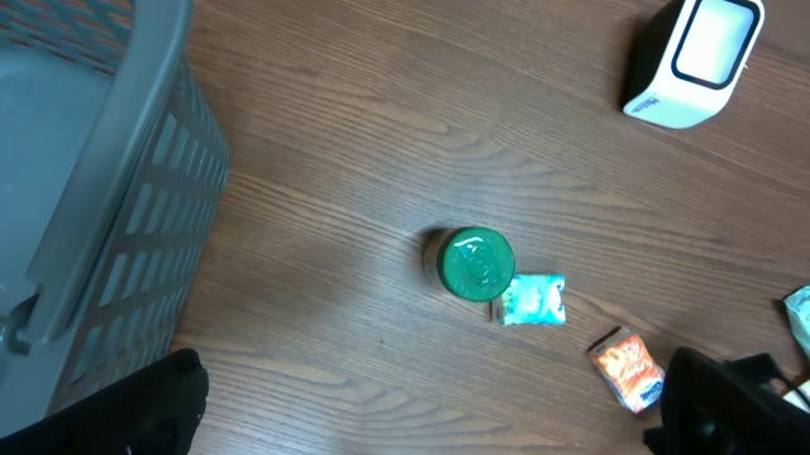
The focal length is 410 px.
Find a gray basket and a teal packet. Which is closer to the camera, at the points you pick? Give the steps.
Gray basket: pixel (114, 147), depth ≈ 13.3 cm
Teal packet: pixel (529, 303), depth ≈ 41.6 cm
Comparison: 13.3 < 41.6
Closer to the camera: gray basket
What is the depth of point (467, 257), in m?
0.351
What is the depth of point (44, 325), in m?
0.128
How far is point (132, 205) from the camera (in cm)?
18.7
